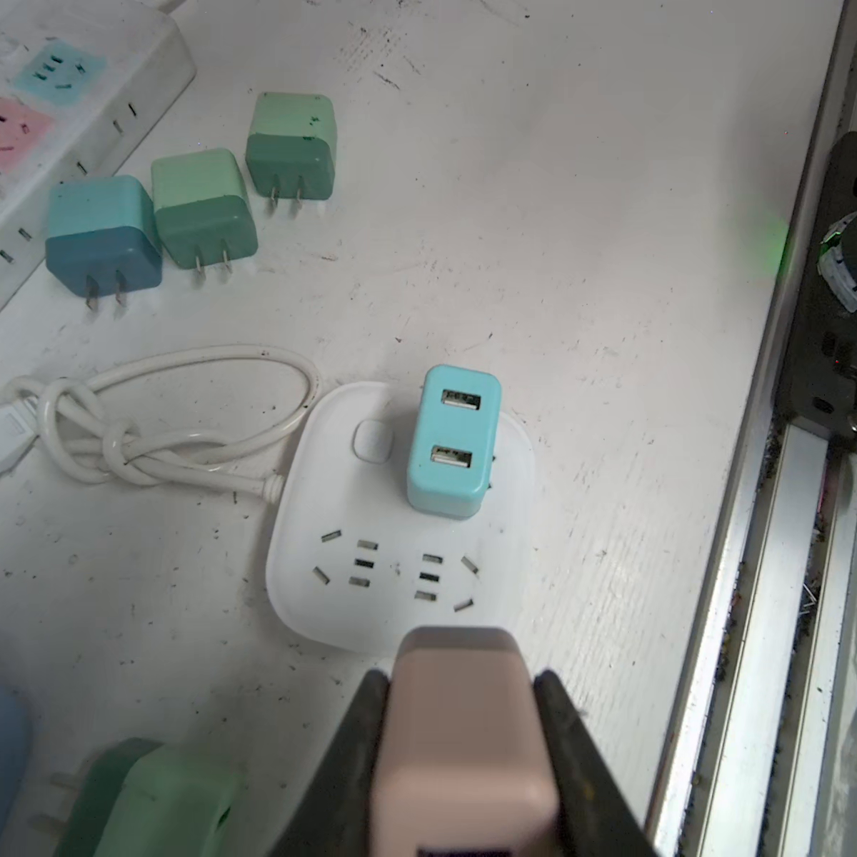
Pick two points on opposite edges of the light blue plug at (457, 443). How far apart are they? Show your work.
Physical span ≈ 2.6 cm
Endpoints: (413, 436), (494, 449)
Span in the image = √((494 - 413)² + (449 - 436)²) = 82 px
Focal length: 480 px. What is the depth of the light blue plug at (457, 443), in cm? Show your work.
Depth = focal length · physical span / span in the image = 480 · 2.6 / 82 = 15.2 cm
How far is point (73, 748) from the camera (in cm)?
18.1
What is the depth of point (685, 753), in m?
0.196
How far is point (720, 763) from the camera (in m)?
0.196
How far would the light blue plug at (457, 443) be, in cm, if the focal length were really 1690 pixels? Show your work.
Depth = focal length · physical span / span in the image = 1690 · 2.6 / 82 = 53.6 cm
